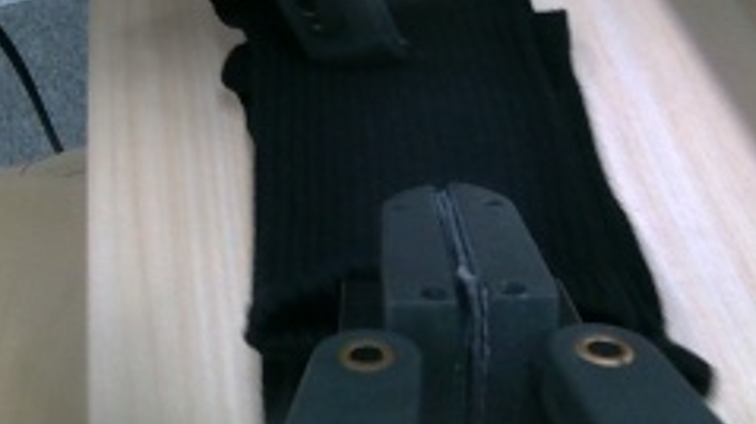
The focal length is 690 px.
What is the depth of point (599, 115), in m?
0.18
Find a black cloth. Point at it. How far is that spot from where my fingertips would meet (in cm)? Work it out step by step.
Where the fingertips would meet: pixel (435, 255), depth ≈ 11.2 cm
Black cloth: pixel (463, 115), depth ≈ 17.5 cm
Ahead = object depth - fingertip depth = 17.5 - 11.2 = 6.3 cm
Right of the fingertips ≈ 1.2 cm
Down from the fingertips ≈ -3.1 cm
Distance = sqrt(ahead^2 + right^2 + down^2) = sqrt(6.3^2 + 1.2^2 + (-3.1)^2) = 7.1 cm
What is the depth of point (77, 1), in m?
1.12
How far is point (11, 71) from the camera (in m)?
1.06
